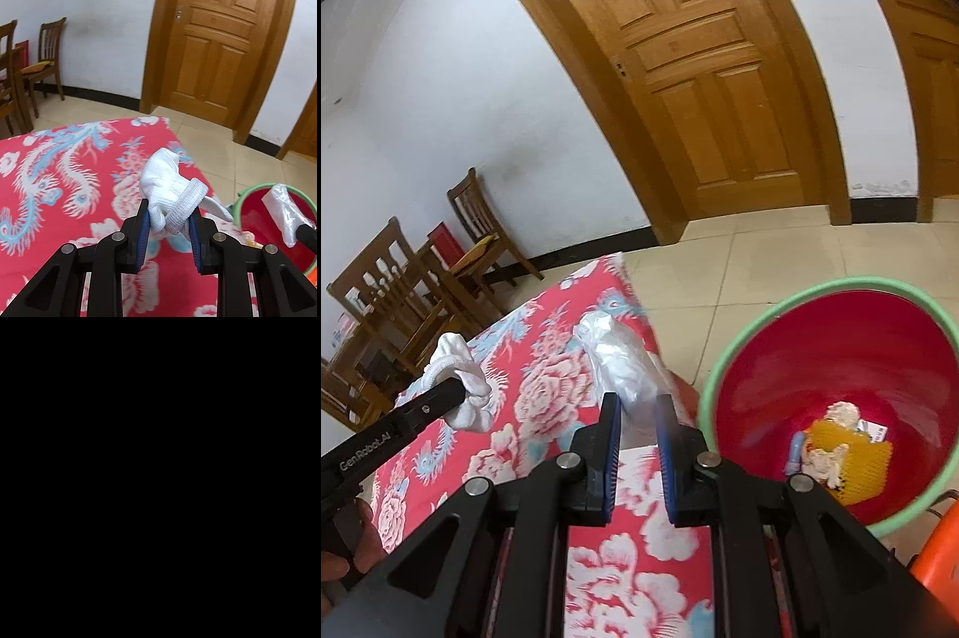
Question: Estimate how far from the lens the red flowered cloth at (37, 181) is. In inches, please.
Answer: That's 9.5 in.

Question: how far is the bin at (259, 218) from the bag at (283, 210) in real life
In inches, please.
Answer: My estimate is 13.2 in.

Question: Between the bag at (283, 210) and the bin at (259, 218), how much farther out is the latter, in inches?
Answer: 10.6 in behind.

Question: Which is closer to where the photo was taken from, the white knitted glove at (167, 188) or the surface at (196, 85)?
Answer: The white knitted glove at (167, 188) is nearer the lens.

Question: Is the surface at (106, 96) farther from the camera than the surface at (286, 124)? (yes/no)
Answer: Yes

